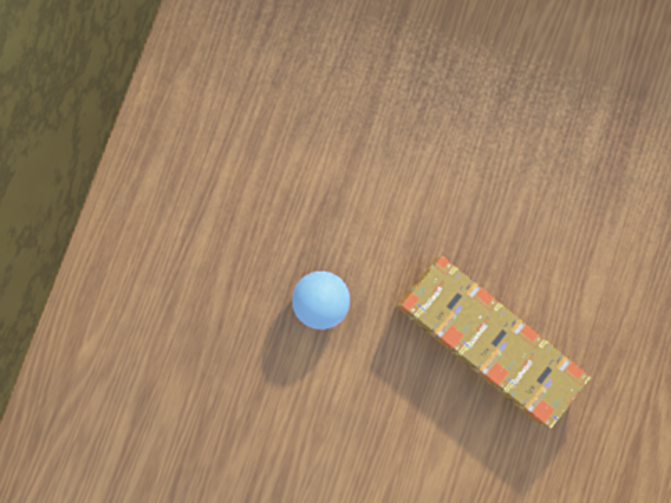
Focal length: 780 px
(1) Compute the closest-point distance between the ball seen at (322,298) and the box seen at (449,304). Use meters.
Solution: 0.05
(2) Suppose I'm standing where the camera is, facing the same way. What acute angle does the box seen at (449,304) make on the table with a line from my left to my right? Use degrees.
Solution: 40
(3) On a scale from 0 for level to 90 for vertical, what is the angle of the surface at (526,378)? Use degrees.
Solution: 0
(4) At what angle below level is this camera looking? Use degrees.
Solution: 84
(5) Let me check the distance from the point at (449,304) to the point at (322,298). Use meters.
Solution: 0.12
